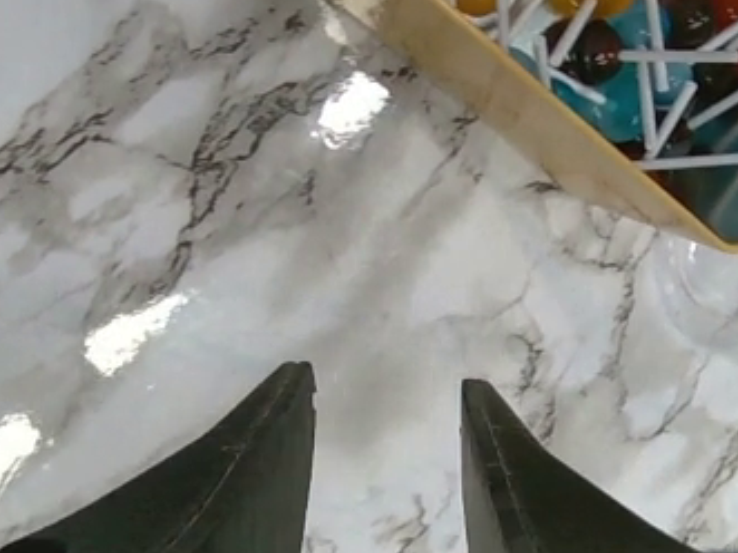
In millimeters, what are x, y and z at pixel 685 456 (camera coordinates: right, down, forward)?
(104, 59, 279)

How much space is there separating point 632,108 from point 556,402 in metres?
0.09

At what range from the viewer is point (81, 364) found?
191 mm

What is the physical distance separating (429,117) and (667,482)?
15.2cm

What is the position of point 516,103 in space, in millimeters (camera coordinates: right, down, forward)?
(30, -35, 178)

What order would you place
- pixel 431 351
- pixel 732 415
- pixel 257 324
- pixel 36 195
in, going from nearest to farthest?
1. pixel 36 195
2. pixel 257 324
3. pixel 431 351
4. pixel 732 415

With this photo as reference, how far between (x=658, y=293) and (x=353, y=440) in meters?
0.10

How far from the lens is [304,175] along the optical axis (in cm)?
19.9

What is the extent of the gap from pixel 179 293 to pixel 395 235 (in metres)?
0.05

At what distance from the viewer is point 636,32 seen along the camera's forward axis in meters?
0.21

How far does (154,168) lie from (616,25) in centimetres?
11.3

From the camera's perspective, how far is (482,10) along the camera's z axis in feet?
0.64

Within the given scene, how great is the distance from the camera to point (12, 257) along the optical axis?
0.588 feet

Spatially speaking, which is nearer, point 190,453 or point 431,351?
point 190,453

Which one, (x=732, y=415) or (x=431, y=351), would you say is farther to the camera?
(x=732, y=415)

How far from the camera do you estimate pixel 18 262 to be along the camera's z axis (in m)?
0.18

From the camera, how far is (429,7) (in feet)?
0.50

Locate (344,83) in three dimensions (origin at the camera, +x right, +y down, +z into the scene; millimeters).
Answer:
(-5, -43, 196)

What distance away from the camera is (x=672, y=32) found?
0.686 feet

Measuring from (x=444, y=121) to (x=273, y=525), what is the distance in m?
0.12

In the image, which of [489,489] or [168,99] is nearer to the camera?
[489,489]

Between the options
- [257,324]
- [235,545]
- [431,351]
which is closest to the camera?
[235,545]

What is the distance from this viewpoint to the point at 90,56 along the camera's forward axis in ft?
0.57
